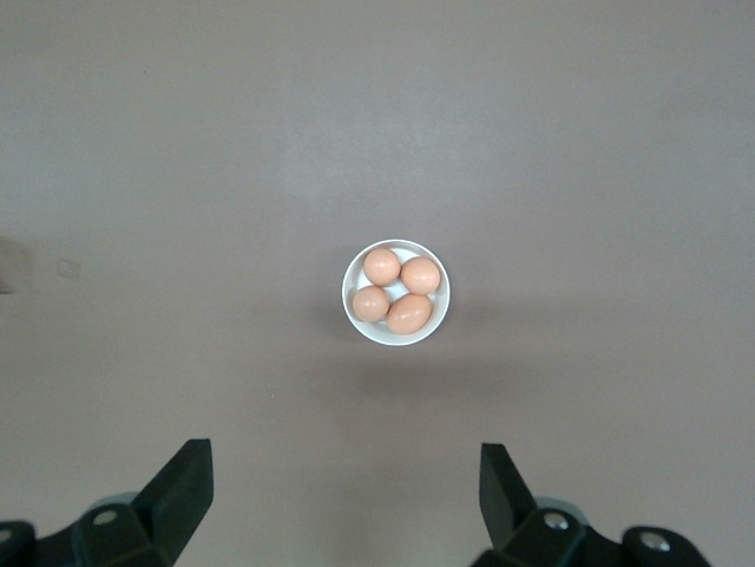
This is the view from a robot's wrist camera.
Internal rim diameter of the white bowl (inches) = 4
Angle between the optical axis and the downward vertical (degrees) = 8
